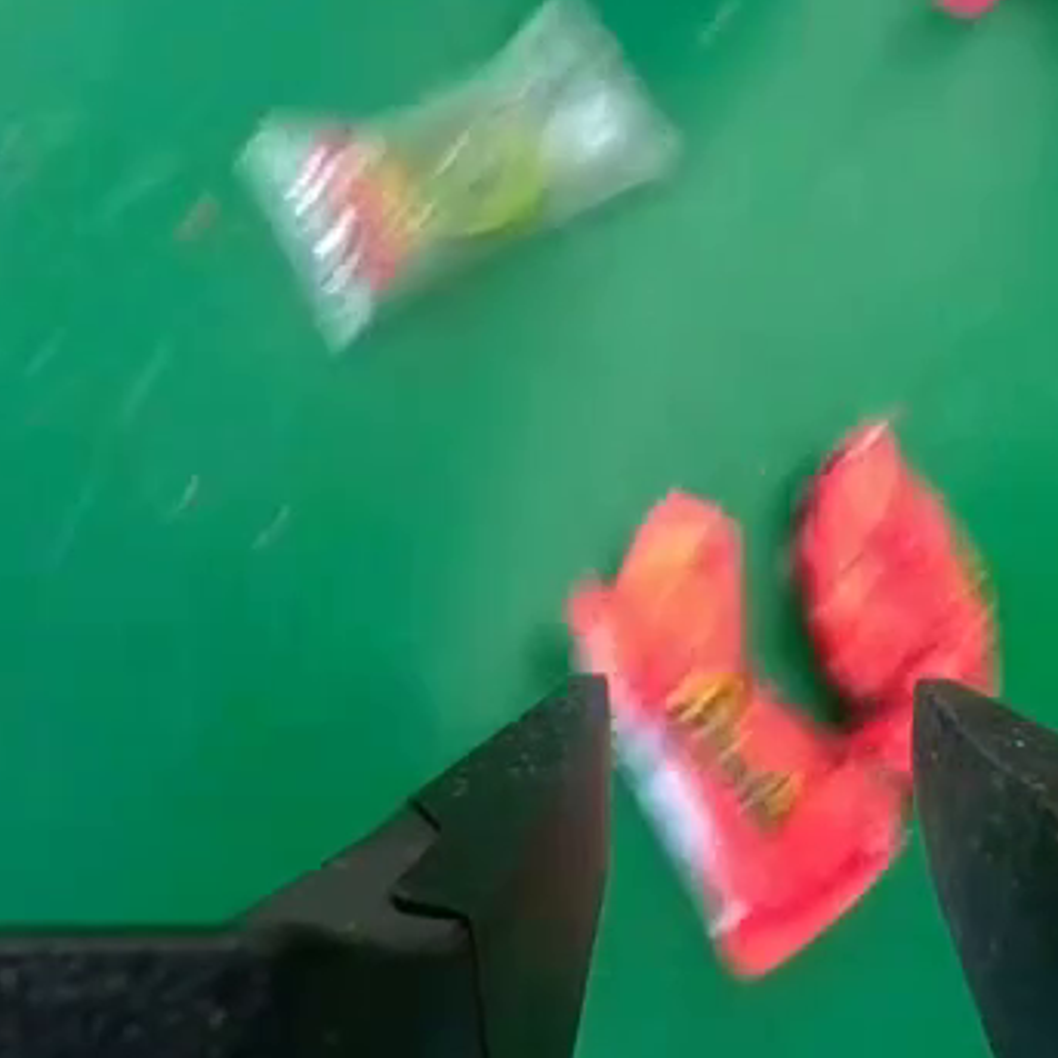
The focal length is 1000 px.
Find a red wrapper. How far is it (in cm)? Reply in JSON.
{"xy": [772, 815], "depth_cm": 16.7}
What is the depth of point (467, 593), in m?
0.175
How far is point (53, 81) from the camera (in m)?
0.166
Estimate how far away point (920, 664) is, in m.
0.183
